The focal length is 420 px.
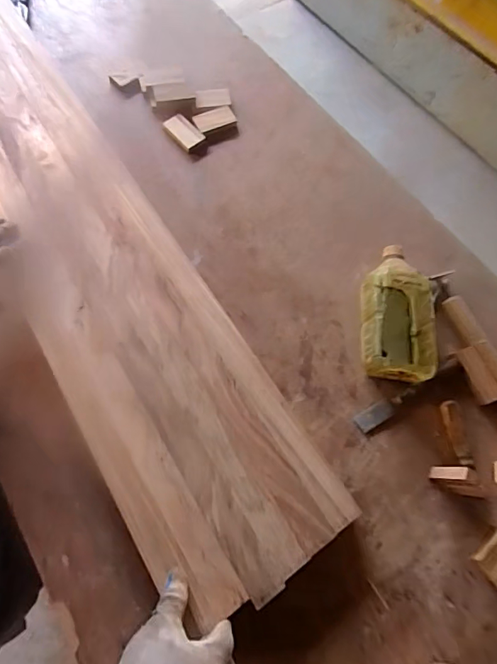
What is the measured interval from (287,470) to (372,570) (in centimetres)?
16.2

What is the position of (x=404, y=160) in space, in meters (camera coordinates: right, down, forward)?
(0.649, -0.741, 1.773)

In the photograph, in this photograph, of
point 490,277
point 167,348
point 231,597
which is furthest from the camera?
point 490,277

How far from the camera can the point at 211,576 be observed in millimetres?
538

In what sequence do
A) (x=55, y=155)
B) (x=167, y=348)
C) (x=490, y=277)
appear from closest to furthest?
1. (x=167, y=348)
2. (x=55, y=155)
3. (x=490, y=277)

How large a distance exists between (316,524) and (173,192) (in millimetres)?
553

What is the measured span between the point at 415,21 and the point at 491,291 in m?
1.417

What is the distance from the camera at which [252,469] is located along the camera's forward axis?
0.581 m

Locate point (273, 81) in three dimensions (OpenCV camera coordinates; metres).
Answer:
(0.052, -0.525, 0.810)

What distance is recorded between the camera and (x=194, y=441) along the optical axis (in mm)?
579

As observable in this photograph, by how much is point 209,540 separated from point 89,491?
165 mm

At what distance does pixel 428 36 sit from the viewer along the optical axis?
5.053 feet

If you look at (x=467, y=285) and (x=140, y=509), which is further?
(x=467, y=285)

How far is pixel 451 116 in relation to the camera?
172.4 centimetres

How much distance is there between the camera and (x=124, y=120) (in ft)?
2.523

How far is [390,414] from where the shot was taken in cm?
67.4

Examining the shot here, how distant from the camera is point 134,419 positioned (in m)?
0.570

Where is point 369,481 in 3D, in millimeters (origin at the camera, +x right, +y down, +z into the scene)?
(158, 195, 647)

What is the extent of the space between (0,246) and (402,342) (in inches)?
25.52

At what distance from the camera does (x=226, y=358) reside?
61.4 cm

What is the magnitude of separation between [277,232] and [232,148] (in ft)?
0.670

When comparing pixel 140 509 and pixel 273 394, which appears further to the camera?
pixel 273 394

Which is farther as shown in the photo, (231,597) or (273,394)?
(273,394)
